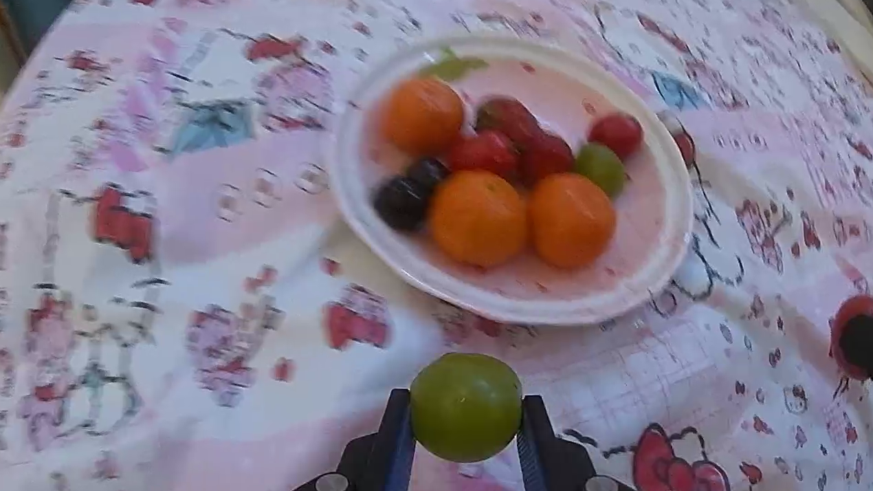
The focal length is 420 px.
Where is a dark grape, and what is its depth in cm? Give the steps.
Location: (399, 200)
Endpoints: (384, 221), (419, 186)
Apparent span = sqrt((419 - 384)^2 + (221 - 186)^2) = 49 px
True span: about 2.2 cm
Distance from the camera = focal length * true span / apparent span = 420 * 2.2 / 49 = 18.9 cm
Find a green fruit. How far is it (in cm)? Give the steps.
Location: (467, 399)
Endpoints: (411, 407), (521, 407)
Apparent span = 521 - 411 = 110 px
True span: about 3.0 cm
Distance from the camera = focal length * true span / apparent span = 420 * 3.0 / 110 = 11.5 cm
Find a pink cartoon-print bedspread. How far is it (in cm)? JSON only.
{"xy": [166, 324], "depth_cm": 15.7}
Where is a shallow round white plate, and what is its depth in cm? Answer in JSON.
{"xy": [566, 91], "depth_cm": 24.8}
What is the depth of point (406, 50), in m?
0.221
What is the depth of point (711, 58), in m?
0.297
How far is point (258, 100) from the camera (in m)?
0.198
